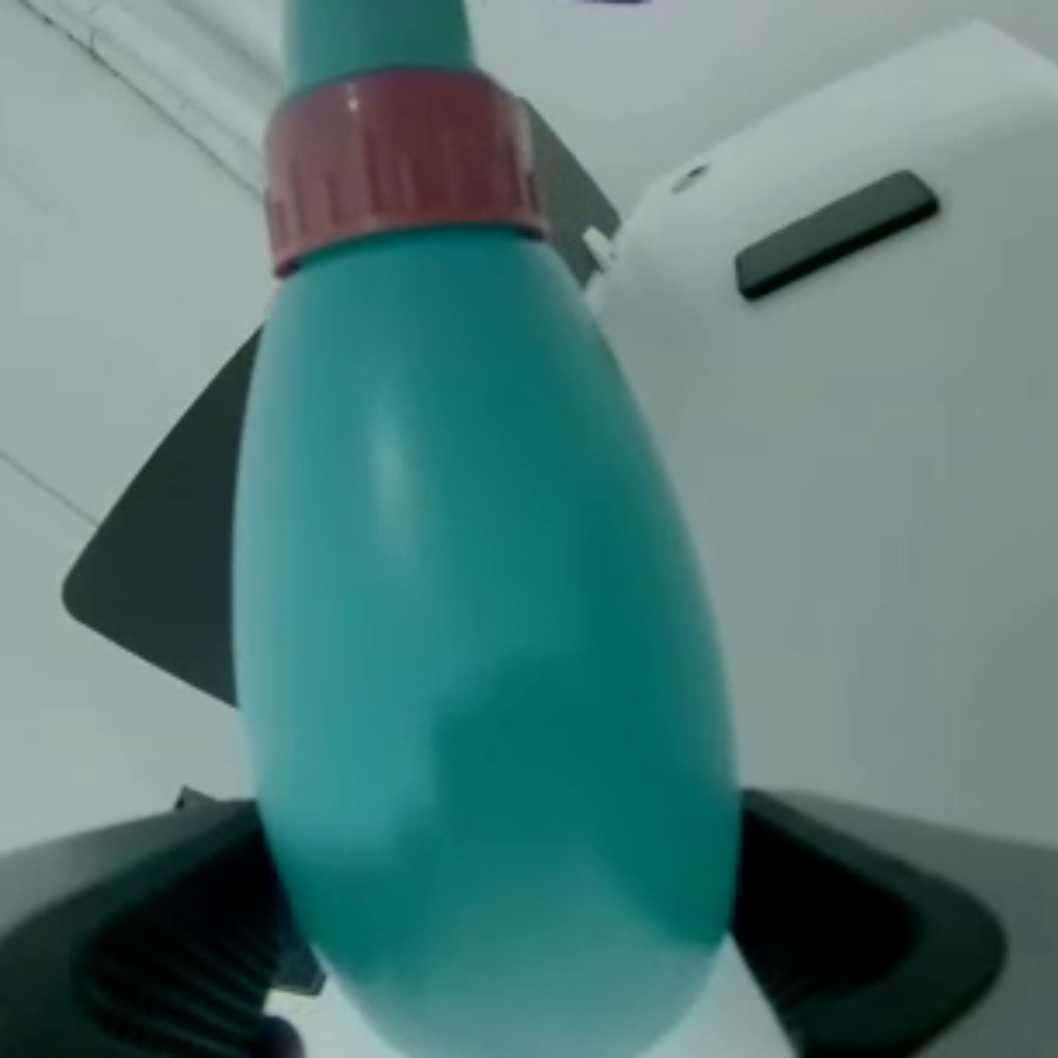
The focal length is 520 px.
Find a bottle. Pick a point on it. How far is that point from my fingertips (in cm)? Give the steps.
Where the fingertips would meet: pixel (527, 777), depth ~ 11.0 cm
Bottle: pixel (480, 681), depth ~ 5.0 cm
Forward = object depth - fingertip depth = 5.0 - 11.0 = -6.0 cm
Right of the fingertips ~ -0.9 cm
Down from the fingertips ~ -3.9 cm
Distance = sqrt(forward**2 + right**2 + down**2) = sqrt((-6.0)**2 + (-0.9)**2 + (-3.9)**2) = 7.2 cm
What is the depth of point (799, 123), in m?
0.491
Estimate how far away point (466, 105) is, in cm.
5.2
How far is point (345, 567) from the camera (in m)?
0.052
